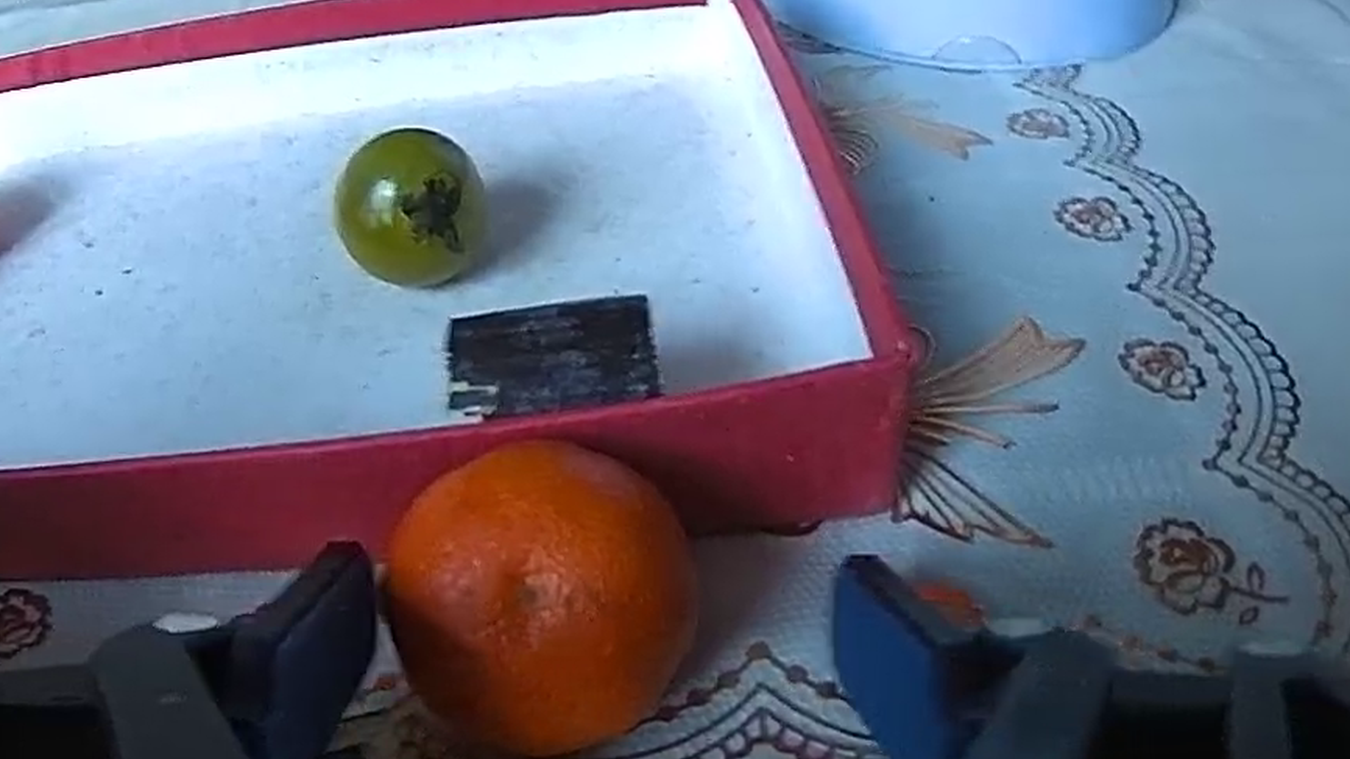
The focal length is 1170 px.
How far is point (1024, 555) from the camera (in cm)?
17.8
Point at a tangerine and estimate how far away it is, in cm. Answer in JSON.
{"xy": [541, 593], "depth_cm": 14.4}
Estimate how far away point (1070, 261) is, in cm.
24.5
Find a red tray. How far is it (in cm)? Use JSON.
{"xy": [175, 499], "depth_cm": 17.5}
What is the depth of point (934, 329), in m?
0.230
